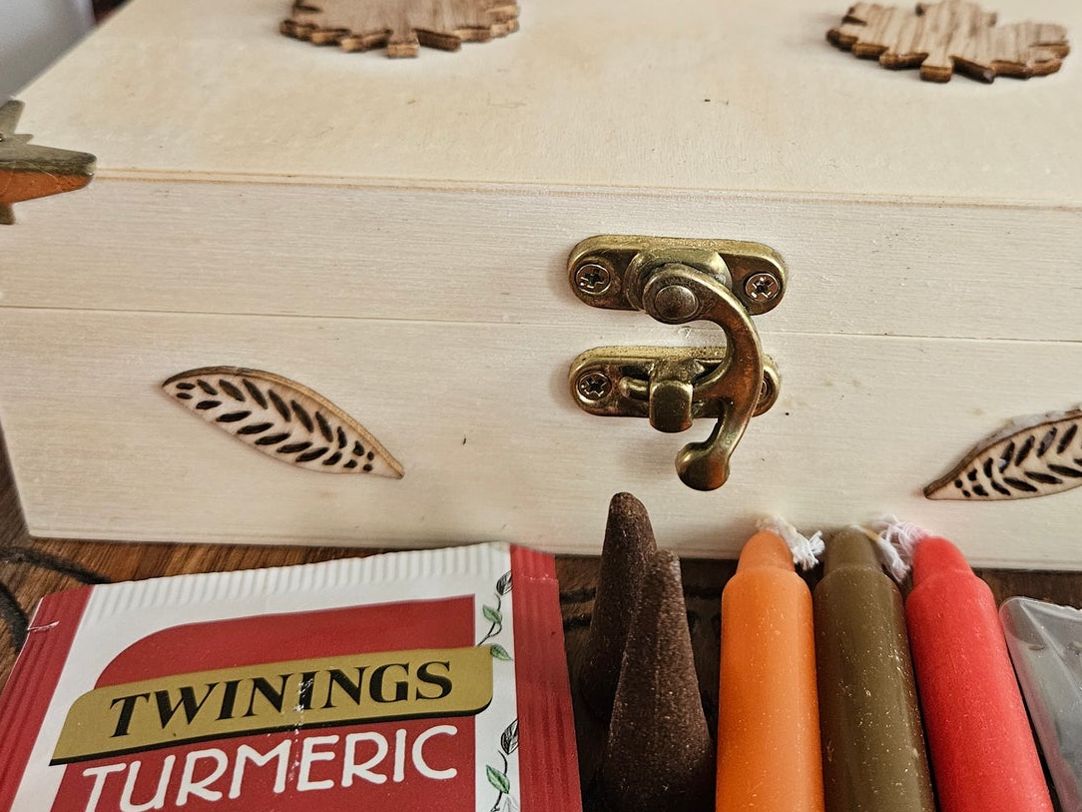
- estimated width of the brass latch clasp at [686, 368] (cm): 2.8
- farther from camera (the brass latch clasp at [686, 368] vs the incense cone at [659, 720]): brass latch clasp
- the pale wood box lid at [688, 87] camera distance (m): 0.198
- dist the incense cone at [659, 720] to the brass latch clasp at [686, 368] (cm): 4.7
